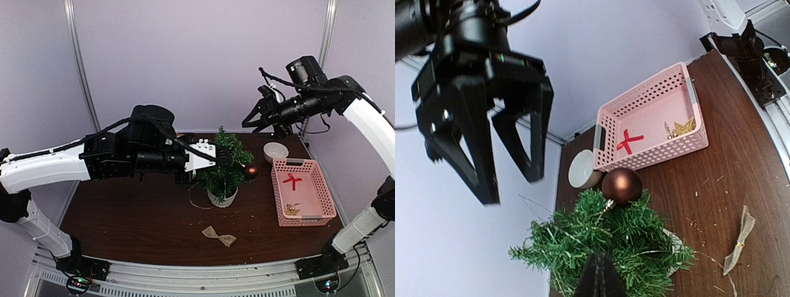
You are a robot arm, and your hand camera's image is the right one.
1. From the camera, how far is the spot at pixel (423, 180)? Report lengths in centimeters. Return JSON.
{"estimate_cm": 47.4}
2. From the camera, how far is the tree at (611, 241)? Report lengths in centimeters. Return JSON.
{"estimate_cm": 21.3}
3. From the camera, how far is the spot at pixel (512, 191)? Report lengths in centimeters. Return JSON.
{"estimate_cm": 68.9}
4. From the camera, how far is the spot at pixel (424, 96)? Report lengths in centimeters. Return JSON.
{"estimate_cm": 10.5}
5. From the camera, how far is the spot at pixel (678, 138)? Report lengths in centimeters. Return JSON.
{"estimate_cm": 37.2}
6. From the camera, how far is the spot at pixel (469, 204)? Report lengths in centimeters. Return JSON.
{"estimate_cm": 56.1}
